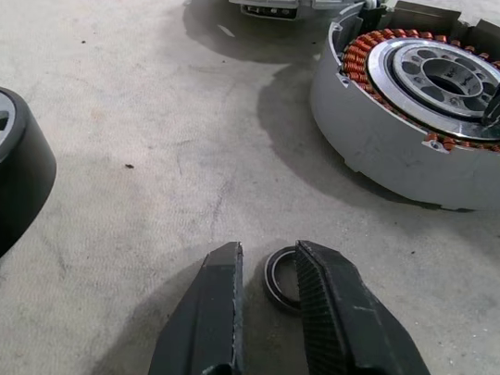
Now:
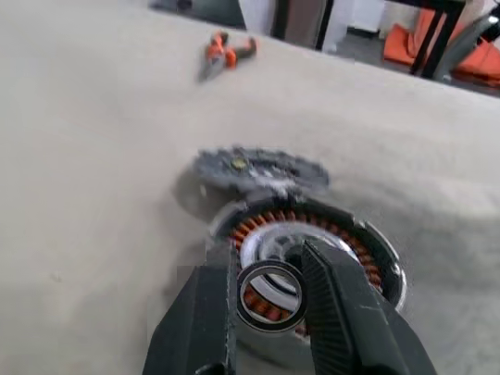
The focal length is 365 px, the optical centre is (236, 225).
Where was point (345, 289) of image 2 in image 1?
on the gripper
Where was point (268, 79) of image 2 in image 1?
out of view
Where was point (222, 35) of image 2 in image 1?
out of view
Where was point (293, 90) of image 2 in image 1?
out of view
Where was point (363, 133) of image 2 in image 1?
out of view
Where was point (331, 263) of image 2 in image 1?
on the gripper
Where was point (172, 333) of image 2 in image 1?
on the gripper
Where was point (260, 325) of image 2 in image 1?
on the gripper
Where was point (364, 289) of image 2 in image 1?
on the gripper
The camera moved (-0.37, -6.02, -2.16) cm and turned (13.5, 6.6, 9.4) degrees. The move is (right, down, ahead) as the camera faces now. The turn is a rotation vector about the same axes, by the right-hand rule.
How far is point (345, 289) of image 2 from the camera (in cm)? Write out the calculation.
Match in image 1: it moves with the camera, so can't triangulate
Estimated depth ~ 7.2 cm
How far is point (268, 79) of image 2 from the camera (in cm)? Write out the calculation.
Match in image 1: out of view, so can't triangulate
Estimated depth ~ 42.3 cm
